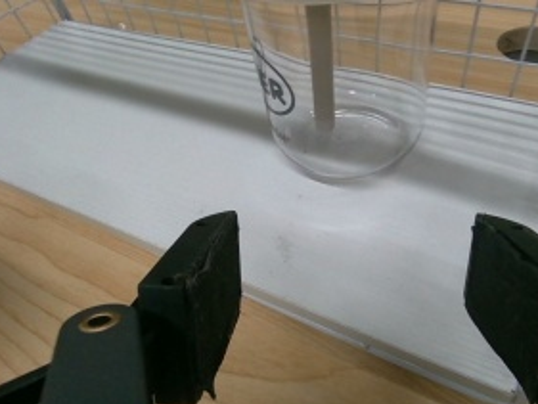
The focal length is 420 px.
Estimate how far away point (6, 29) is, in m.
0.381
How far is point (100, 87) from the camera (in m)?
0.270
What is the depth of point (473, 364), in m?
0.136
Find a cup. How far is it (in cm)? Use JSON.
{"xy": [339, 50], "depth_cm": 14.0}
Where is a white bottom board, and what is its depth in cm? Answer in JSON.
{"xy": [112, 119], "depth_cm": 24.6}
